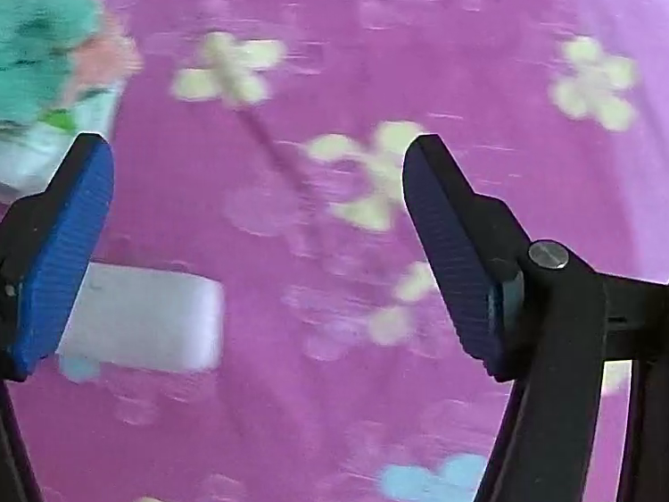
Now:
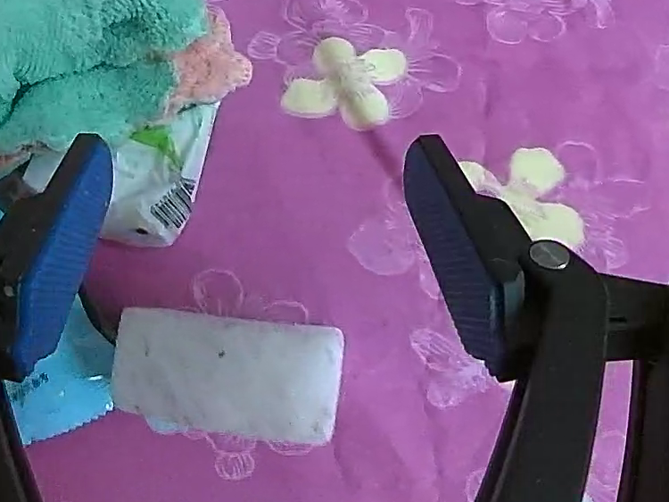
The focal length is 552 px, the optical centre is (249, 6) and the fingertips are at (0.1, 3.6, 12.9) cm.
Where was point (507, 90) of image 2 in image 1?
[375, 71]
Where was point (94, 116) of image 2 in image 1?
[10, 102]
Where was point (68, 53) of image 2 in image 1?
out of view
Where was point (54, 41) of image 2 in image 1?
out of view
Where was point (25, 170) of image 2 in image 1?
out of view
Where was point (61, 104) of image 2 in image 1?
out of view
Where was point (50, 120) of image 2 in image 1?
out of view
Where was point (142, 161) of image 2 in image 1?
[50, 140]
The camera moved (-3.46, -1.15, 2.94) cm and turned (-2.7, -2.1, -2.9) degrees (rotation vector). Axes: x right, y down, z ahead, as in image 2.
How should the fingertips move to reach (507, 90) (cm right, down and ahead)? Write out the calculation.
In image 1: (375, 71)
Lens distortion: too large to triangulate
Depth by eye ~ 17.4 cm
Right of the camera ~ 8.9 cm
Down from the camera ~ 2.9 cm
From the fingertips = (right, down, depth) - fingertips = (8.9, 2.9, 17.4) - (0.1, 3.6, 12.9) = (8.8, -0.7, 4.5) cm
Between the fingers? no
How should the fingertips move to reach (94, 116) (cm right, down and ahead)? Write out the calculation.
In image 1: (10, 102)
Lens distortion: too large to triangulate
Depth by eye ~ 15.7 cm
Right of the camera ~ -4.6 cm
Down from the camera ~ 3.3 cm
From the fingertips = (right, down, depth) - fingertips = (-4.6, 3.3, 15.7) - (0.1, 3.6, 12.9) = (-4.7, -0.3, 2.8) cm
Between the fingers? no
